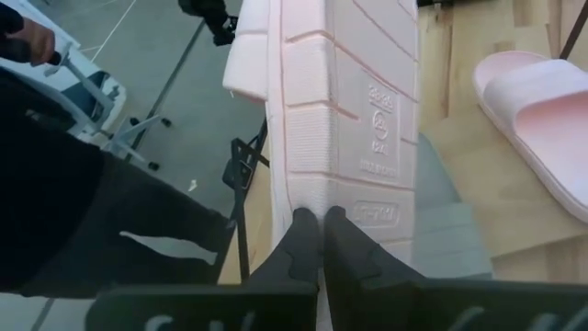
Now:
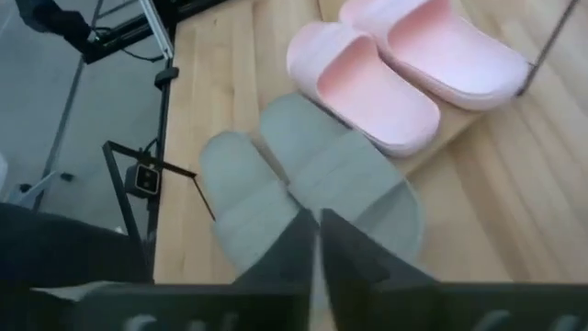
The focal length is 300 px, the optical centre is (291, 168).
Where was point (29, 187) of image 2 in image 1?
[137, 122]
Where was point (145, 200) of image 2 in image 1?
[233, 191]
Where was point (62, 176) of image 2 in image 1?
[162, 120]
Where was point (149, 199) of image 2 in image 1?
[236, 191]
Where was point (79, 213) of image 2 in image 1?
[167, 157]
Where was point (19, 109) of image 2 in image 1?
[145, 53]
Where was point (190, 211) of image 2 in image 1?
[270, 216]
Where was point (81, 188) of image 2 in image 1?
[174, 134]
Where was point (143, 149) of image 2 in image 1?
[245, 144]
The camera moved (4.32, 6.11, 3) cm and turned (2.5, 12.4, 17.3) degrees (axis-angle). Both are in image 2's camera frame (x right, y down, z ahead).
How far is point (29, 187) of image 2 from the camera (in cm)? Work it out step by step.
Match in image 1: (137, 122)
Lens distortion: small
With the camera's turn undone = (137, 122) rotated by (-2.5, -12.4, -17.3) degrees = (38, 195)
Parallax in x = 38 - 29 = 9 px, too small to triangulate
Estimated depth ~ 213.4 cm
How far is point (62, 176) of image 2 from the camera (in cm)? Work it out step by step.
Match in image 1: (162, 120)
Lens distortion: small
With the camera's turn undone = (162, 120) rotated by (-2.5, -12.4, -17.3) degrees = (69, 184)
Parallax in y = 184 - 176 = 8 px, too small to triangulate
Estimated depth ~ 210.0 cm
